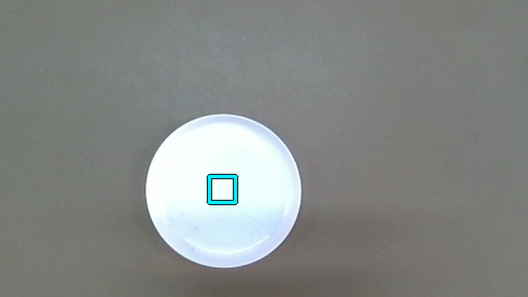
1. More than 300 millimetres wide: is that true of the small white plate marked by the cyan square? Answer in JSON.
{"value": false}
